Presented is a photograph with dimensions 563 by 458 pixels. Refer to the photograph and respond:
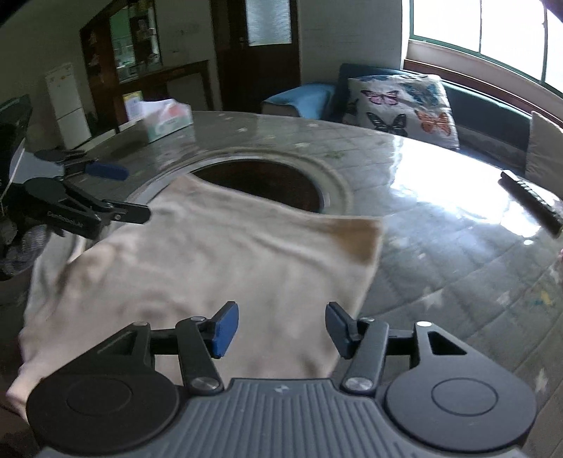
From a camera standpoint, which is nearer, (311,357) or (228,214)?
(311,357)

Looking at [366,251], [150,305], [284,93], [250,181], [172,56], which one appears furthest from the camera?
[172,56]

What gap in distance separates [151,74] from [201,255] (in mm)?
2411

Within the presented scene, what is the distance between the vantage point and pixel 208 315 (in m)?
0.192

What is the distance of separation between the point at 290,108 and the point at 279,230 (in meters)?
1.110

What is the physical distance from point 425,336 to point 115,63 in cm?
502.5

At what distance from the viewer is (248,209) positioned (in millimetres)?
297

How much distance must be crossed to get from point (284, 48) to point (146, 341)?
2.409 m

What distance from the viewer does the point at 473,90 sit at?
3.846ft

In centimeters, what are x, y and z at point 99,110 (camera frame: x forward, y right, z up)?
(334.1, -324.5, 239.1)

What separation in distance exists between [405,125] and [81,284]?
57.23 inches

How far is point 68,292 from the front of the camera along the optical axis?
19.6cm

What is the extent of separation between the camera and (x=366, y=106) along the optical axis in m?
1.236

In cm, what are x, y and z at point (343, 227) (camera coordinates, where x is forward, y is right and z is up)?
(25.3, 6.1, 1.7)

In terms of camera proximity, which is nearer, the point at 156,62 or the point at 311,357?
the point at 311,357

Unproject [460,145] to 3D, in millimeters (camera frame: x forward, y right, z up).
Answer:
(1256, 1107, 615)

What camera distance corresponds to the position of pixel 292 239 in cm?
25.6

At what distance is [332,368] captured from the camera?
158mm

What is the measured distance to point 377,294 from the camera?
204 mm

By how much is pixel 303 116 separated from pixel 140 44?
285.0 cm

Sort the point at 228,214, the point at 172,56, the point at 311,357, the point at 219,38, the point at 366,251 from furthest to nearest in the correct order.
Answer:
the point at 172,56 → the point at 219,38 → the point at 228,214 → the point at 366,251 → the point at 311,357

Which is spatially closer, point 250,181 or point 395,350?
point 395,350

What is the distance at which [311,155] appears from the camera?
0.393 metres
